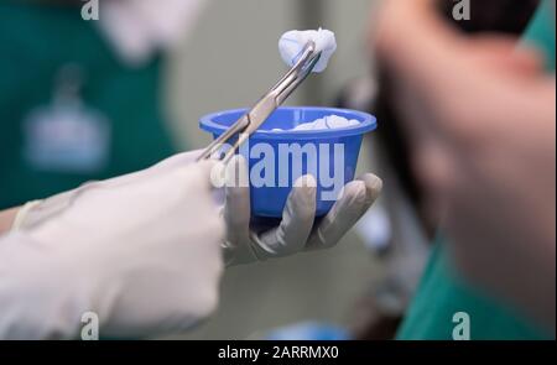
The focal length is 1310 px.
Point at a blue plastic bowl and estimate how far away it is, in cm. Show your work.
Location: (305, 162)
Endpoints: (202, 129), (359, 151)
Span in the image = sqrt((359 - 202)^2 + (151 - 129)^2) = 159 px
Real span ≈ 8.3 cm
Distance from the camera = focal length * real span / span in the image = 1310 * 8.3 / 159 = 68.4 cm
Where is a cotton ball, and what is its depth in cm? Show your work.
Location: (301, 40)
Endpoints: (279, 46), (336, 46)
Span in the image = 336 - 279 = 57 px
Real span ≈ 3.1 cm
Distance from the camera = focal length * real span / span in the image = 1310 * 3.1 / 57 = 71.2 cm
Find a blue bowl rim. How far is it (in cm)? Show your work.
Location: (275, 135)
Endpoints: (199, 124), (376, 125)
Span in the image = sqrt((376 - 199)^2 + (125 - 124)^2) = 177 px
Real span ≈ 9.2 cm
Distance from the camera = focal length * real span / span in the image = 1310 * 9.2 / 177 = 68.1 cm
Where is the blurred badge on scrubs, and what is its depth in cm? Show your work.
Location: (67, 131)
Endpoints: (66, 67), (67, 172)
Span in the image = sqrt((67 - 66)^2 + (172 - 67)^2) = 105 px
Real span ≈ 12.5 cm
Distance from the camera = focal length * real span / span in the image = 1310 * 12.5 / 105 = 156.0 cm
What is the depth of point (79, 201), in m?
0.680
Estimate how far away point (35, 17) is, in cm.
150.0
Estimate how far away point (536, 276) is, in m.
0.729
